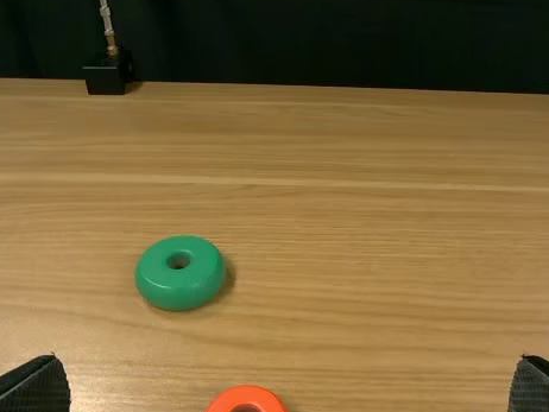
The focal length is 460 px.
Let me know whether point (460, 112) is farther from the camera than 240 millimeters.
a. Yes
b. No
a.
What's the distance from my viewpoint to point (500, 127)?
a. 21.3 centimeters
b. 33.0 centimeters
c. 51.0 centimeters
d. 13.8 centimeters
c.
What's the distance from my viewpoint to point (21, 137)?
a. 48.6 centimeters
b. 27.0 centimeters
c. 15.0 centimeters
a.
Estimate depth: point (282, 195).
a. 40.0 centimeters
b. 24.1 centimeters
a.
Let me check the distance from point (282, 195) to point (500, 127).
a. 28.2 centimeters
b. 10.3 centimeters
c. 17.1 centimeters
a.
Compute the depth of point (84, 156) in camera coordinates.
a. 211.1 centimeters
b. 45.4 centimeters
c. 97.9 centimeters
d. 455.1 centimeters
b.
